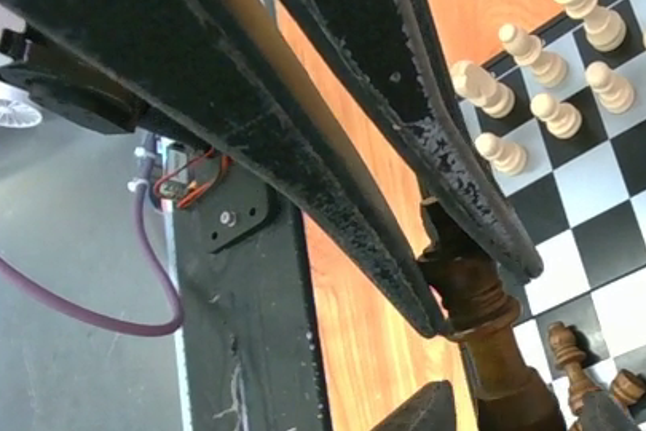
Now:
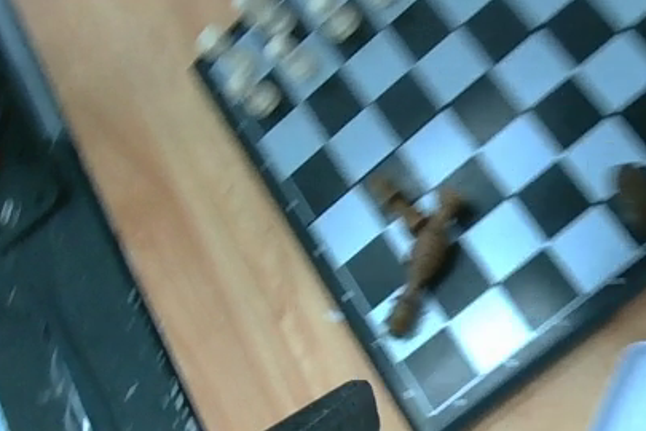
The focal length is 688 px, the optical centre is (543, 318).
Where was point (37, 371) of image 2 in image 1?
[220, 380]
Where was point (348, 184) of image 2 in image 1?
[528, 313]
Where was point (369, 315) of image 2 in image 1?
out of view
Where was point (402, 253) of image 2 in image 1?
[564, 416]
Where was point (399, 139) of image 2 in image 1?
[597, 281]
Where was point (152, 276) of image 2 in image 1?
[329, 325]
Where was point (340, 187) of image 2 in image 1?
[521, 312]
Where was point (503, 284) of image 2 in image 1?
out of view
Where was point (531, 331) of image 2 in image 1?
out of view
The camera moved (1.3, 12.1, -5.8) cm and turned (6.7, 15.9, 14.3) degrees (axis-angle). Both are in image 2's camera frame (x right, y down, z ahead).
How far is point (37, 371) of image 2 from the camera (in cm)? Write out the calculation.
In image 1: (220, 380)
Lens distortion: too large to triangulate
Depth by eye ≈ 42.8 cm
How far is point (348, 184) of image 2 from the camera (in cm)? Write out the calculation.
In image 1: (528, 313)
Lens distortion: small
With the camera's turn undone = (528, 313) rotated by (-6.7, -15.9, -14.3) degrees = (341, 424)
Shift in y = 424 - 184 = 240 px
Pixels from centre = 424 - 318 = 106 px
Depth = (focal length · move down - pixels from centre · move ahead) / shift = (688 · 12.1 - 106 · (-5.8)) / 240 = (8324.8 - (-614.8)) / 240 = 8939.6 / 240 = 37.2 cm
